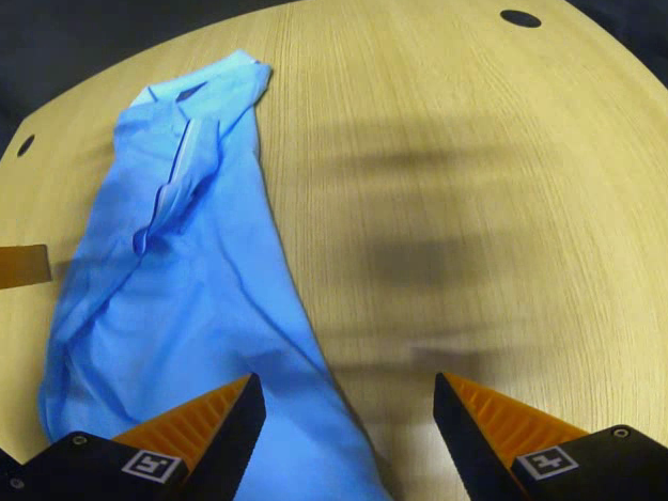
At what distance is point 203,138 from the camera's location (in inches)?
10.12

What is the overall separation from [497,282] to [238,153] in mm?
219

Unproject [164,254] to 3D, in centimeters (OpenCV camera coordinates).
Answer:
(-12.9, 0.5, 23.7)

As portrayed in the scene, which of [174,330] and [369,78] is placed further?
[369,78]

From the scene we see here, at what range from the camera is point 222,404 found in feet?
0.390

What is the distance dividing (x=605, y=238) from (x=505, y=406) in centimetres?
15.6

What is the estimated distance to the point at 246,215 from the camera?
235 mm

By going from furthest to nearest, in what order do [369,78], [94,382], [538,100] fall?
[369,78], [538,100], [94,382]

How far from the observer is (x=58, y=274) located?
0.264 meters

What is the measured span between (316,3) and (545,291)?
501mm

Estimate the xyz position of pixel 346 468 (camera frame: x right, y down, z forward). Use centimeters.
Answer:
(0.6, 14.2, 15.8)

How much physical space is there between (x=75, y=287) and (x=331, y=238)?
0.756 ft

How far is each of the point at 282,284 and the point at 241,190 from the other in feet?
0.291

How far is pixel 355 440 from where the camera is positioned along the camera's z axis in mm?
165

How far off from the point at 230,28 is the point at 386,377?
534mm

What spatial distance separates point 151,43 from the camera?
41.9cm

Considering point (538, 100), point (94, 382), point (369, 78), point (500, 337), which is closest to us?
point (500, 337)

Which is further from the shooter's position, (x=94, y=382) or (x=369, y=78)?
(x=369, y=78)

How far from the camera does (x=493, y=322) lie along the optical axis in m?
0.178

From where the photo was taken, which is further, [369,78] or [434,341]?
[369,78]

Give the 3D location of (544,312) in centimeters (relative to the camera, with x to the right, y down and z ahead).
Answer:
(12.4, 4.3, 17.1)

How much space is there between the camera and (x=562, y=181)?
0.198 m

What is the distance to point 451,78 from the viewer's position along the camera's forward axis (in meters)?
0.257
